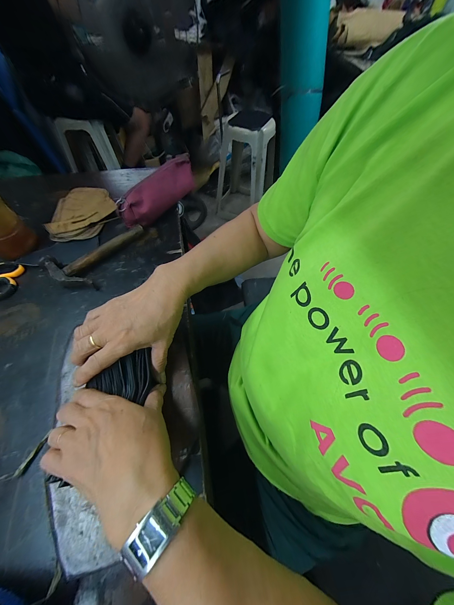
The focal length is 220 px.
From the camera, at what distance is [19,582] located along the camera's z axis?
0.694ft

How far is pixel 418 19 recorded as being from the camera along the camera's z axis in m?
1.02

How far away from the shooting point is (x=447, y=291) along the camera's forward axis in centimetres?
12.7

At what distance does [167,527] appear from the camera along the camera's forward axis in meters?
0.14

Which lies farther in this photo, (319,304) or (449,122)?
(319,304)

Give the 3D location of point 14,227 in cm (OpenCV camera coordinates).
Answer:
(-39.6, -13.9, 40.5)

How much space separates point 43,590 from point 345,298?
39.0 cm

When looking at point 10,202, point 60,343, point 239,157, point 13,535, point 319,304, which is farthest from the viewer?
point 239,157

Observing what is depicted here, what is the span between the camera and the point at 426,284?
0.14 metres

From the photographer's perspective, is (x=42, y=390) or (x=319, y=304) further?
(x=42, y=390)

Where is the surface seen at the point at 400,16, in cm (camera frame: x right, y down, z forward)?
(83.4, -137.3, 104.7)

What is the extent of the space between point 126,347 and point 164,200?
1.229 feet

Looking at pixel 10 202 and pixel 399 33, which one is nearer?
pixel 10 202

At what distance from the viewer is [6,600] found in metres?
0.19

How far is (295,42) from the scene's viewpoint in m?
1.08

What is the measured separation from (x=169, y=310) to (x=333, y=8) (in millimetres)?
1829

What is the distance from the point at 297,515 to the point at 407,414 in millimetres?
305

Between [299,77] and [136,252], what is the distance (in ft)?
4.63

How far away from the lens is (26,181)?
21.59 inches

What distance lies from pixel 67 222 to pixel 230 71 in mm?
1432

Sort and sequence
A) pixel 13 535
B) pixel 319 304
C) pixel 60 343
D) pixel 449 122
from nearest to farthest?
pixel 449 122, pixel 319 304, pixel 13 535, pixel 60 343

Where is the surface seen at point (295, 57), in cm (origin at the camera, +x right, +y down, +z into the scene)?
(34.7, -124.9, 111.1)

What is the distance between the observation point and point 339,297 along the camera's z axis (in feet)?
0.59
